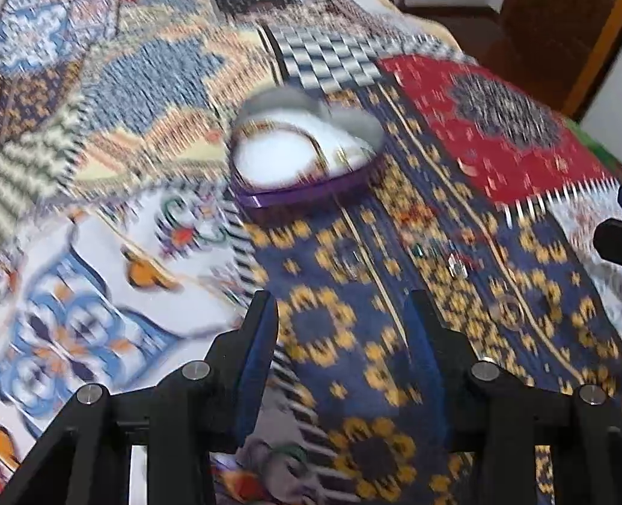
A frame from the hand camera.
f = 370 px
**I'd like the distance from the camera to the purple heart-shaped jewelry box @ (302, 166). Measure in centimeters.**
about 21.5 centimeters

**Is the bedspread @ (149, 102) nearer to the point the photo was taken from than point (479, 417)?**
nope

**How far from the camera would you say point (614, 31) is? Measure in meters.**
about 0.650 meters

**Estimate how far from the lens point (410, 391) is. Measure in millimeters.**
about 160 millimeters

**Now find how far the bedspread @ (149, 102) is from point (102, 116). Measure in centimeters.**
about 4.2 centimeters

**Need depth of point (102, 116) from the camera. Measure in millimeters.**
about 251 millimeters

